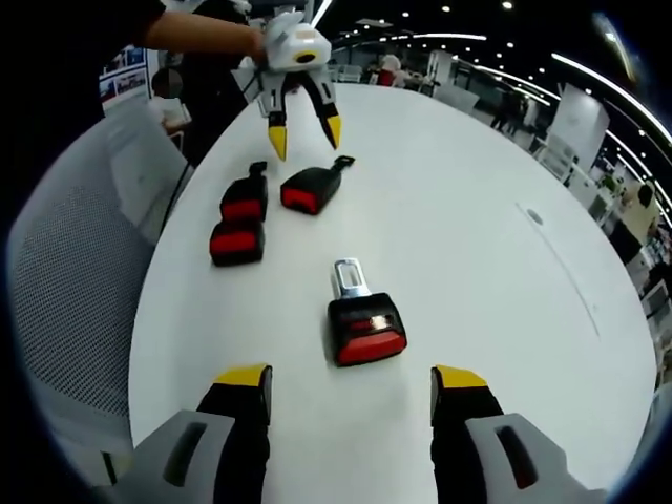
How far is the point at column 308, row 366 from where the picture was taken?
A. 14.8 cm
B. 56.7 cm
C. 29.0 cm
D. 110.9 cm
A
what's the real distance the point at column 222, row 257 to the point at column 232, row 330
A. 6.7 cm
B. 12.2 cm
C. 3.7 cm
A
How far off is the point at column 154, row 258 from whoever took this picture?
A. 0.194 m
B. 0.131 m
A
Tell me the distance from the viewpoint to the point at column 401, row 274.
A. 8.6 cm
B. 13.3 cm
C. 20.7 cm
C
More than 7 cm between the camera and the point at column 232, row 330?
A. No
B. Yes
B
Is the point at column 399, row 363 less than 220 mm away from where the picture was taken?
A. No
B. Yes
B
